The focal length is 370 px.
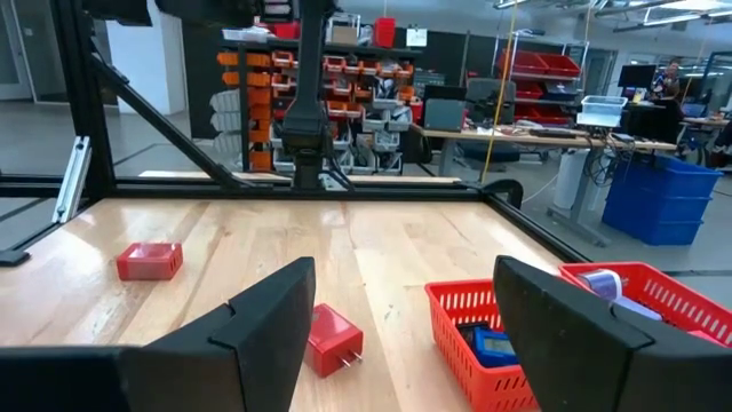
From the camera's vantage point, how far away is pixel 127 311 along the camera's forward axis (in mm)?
369

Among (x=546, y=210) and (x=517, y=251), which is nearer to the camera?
(x=517, y=251)

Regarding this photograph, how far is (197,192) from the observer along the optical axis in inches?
26.81

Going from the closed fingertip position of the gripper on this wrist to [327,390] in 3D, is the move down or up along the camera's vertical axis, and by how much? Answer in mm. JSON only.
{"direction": "down", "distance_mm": 129}

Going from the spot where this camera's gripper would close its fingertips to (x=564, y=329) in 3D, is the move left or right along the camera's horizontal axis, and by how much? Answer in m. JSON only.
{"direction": "right", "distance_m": 0.029}

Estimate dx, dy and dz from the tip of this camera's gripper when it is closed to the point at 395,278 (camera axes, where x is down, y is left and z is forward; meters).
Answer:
(0.071, -0.024, 0.357)

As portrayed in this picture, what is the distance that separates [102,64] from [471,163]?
3.130 m

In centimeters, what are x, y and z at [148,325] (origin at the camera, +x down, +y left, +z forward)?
(11.4, 21.2, 35.3)

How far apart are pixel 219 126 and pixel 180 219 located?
7.368ft

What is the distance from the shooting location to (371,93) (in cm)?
225.2

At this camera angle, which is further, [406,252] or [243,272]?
[406,252]

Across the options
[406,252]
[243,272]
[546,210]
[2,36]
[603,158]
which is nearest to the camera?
[243,272]

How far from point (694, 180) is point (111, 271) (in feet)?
11.294

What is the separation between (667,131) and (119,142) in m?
5.615

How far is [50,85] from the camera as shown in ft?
15.540

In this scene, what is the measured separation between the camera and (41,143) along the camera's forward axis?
127.52 inches

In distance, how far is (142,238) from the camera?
1.716 feet

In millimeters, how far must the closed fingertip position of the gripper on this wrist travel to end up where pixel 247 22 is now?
300

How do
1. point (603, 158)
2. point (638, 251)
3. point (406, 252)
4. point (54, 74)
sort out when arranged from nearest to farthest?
1. point (406, 252)
2. point (638, 251)
3. point (603, 158)
4. point (54, 74)

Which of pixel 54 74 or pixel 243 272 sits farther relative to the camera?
pixel 54 74

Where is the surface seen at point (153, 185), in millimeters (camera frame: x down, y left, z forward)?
(-40, 399, 685)

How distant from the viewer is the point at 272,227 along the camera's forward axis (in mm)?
588

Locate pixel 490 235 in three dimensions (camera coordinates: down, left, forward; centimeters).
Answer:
(4.6, -20.4, 61.6)

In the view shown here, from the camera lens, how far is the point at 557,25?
169.93 inches

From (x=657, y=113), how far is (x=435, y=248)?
441.9 centimetres

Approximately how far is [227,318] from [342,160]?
2.396m

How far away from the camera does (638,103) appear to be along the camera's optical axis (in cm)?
373.7
